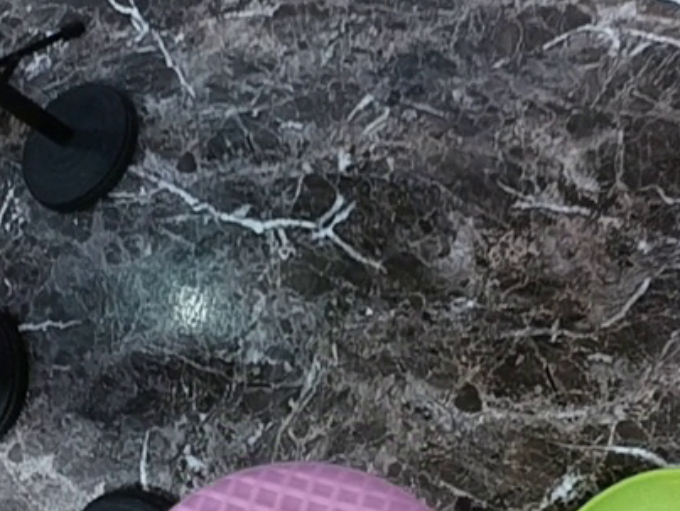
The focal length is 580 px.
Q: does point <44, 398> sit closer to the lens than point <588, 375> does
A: No
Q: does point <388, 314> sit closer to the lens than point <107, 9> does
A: Yes
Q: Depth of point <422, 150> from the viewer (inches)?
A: I'd estimate 14.3 inches.
